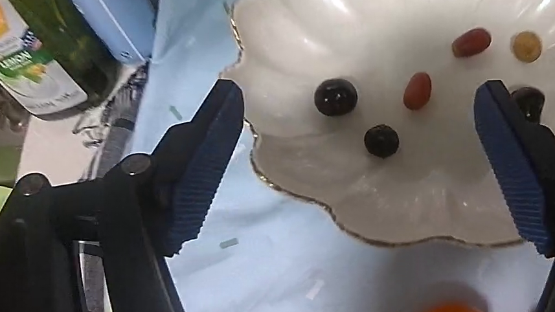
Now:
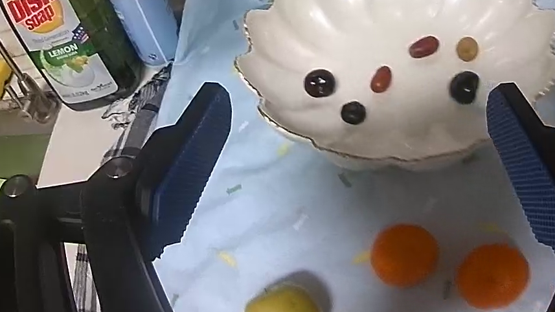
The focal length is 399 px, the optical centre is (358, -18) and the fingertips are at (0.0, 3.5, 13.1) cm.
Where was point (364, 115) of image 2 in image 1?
[396, 144]
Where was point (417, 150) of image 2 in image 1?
[467, 194]
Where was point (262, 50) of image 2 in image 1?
[257, 52]
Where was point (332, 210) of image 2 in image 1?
[355, 276]
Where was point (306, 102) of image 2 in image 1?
[318, 125]
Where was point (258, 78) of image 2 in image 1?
[251, 94]
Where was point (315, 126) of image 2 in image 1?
[327, 164]
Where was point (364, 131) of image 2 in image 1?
[396, 168]
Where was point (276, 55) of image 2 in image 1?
[277, 56]
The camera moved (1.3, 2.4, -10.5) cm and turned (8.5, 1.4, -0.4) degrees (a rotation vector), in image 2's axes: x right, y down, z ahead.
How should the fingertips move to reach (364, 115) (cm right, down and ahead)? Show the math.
In image 1: (396, 144)
Lens distortion: small
Corrected for the turn = (396, 144) rotated by (-8.5, -1.4, 0.4) degrees = (387, 218)
Disparity in y = 218 - 115 = 103 px
Pixels from centre = 218 - (-18) = 236 px
Depth = (focal length · move down - pixels from centre · move ahead) / disparity = (399 · 2.4 - 236 · (-10.5)) / 103 = (957.6 - (-2478)) / 103 = 3435.6 / 103 = 33.4 cm
Right of the camera ≈ 0.5 cm
Down from the camera ≈ 11.6 cm
Offset = (right, down, depth) - fingertips = (0.5, 11.6, 33.4) - (0.0, 3.5, 13.1) = (0.5, 8.1, 20.3) cm
Is that point where the fingertips would close? no
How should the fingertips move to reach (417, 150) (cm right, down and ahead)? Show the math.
In image 1: (467, 194)
Lens distortion: too large to triangulate
Depth by eye ≈ 29.2 cm
Right of the camera ≈ 4.6 cm
Down from the camera ≈ 13.2 cm
Offset = (right, down, depth) - fingertips = (4.6, 13.2, 29.2) - (0.0, 3.5, 13.1) = (4.6, 9.7, 16.1) cm
Is that point where the fingertips would close? no
